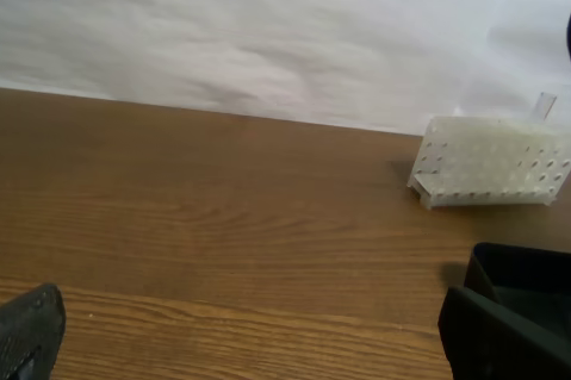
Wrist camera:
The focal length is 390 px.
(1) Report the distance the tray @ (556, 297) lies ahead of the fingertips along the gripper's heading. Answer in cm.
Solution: Approximately 20.0 centimeters.
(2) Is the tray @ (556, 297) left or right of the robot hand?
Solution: Right.
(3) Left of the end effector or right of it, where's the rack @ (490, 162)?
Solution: Right.
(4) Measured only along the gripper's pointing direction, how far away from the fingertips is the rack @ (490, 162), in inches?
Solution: Approximately 13.4 inches.
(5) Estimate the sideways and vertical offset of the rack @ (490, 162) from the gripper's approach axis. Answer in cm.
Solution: Right by 25.4 centimeters / down by 11.8 centimeters.
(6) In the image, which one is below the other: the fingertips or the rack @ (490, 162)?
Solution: The fingertips.
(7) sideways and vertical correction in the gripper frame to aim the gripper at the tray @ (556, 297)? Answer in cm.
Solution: Right by 26.2 centimeters / down by 18.3 centimeters.
